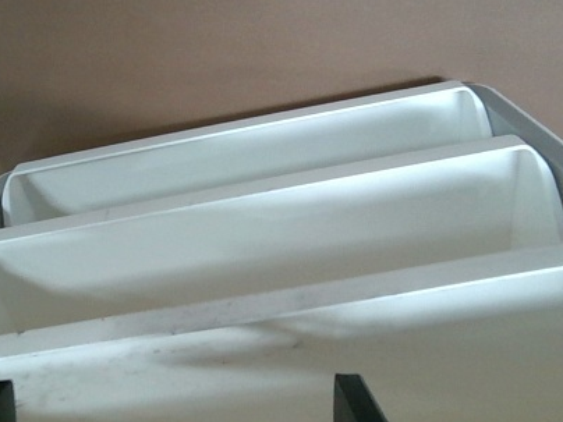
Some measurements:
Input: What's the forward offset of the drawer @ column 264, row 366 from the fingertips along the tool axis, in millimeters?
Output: 17
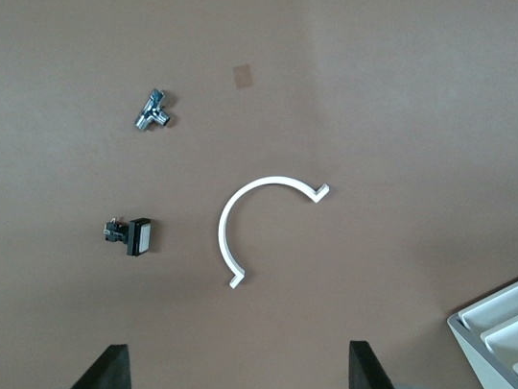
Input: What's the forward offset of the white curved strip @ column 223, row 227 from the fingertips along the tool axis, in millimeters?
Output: 358
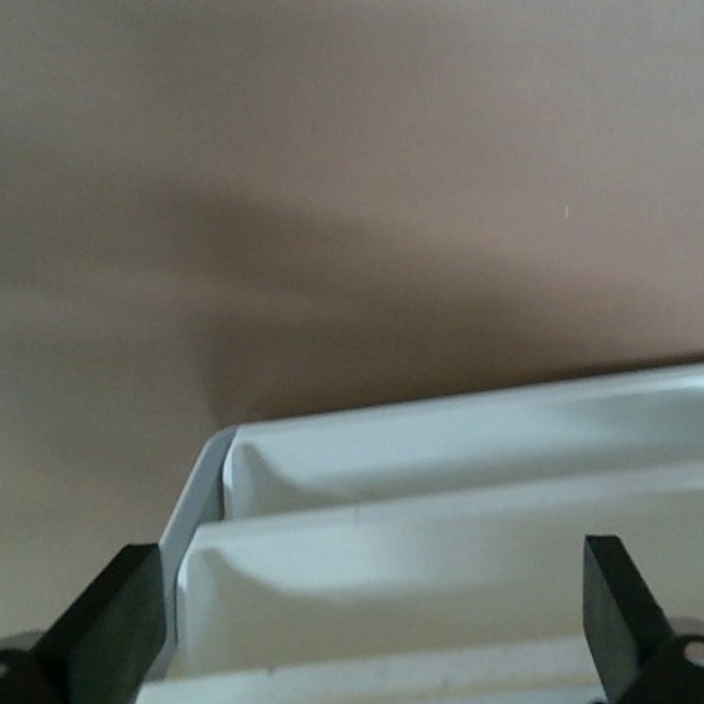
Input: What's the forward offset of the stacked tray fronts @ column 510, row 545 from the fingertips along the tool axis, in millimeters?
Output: 113
